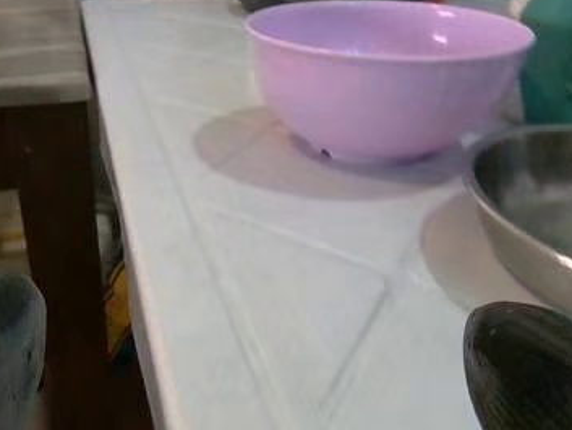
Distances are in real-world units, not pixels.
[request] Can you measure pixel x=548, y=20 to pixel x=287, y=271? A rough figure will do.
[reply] approximately 9 inches
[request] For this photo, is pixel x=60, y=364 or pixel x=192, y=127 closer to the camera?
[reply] pixel x=192, y=127
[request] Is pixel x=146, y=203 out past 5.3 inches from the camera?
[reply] yes
